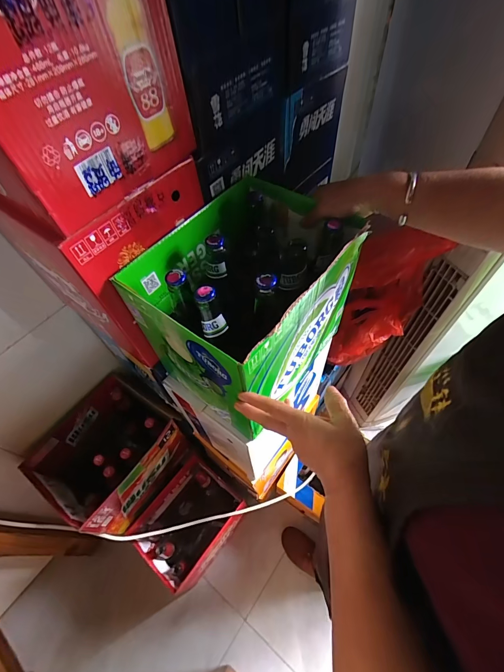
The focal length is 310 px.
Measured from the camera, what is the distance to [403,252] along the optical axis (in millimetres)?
600

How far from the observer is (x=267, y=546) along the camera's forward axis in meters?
1.041

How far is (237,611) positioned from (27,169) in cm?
121.6

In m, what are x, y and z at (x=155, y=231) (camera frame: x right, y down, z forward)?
(-0.129, -0.140, 0.422)

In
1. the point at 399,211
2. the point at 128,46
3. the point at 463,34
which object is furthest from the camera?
the point at 463,34

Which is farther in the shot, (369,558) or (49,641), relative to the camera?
(49,641)

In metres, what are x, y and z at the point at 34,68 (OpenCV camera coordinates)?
(-0.173, -0.212, 0.250)

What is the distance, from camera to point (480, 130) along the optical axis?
0.784 m

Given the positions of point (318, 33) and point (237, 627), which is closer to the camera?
point (318, 33)

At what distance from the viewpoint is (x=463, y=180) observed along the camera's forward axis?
14.42 inches

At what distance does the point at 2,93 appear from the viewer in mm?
242

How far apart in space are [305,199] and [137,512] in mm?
932

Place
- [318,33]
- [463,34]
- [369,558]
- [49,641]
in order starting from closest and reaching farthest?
[369,558] < [318,33] < [463,34] < [49,641]

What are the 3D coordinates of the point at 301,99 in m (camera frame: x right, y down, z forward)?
(0.086, -0.408, 0.544)

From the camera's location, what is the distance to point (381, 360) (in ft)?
3.186

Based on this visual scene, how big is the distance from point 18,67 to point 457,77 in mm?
759

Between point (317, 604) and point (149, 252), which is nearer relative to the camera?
point (149, 252)

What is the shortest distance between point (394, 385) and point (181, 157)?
33.22 inches

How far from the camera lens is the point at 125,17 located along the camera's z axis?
28.0 cm

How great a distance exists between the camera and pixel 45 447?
0.773 metres

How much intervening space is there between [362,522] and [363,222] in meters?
0.372

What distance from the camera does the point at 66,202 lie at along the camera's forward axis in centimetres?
31.6

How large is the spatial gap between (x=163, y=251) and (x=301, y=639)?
113.0 centimetres
